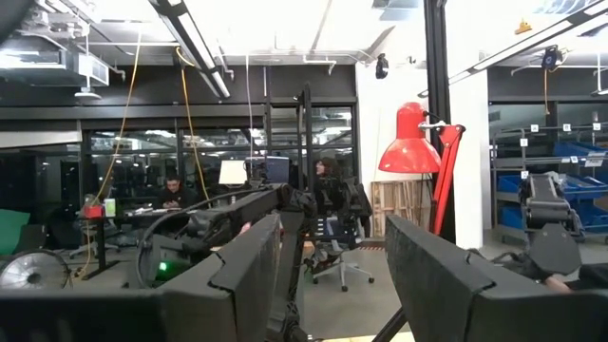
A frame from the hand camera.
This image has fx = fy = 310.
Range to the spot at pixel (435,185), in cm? 59.9
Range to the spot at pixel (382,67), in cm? 486.6
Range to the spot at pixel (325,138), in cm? 540.8
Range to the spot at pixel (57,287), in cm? 308.2
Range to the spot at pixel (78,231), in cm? 469.1
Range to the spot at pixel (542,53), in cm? 477.6
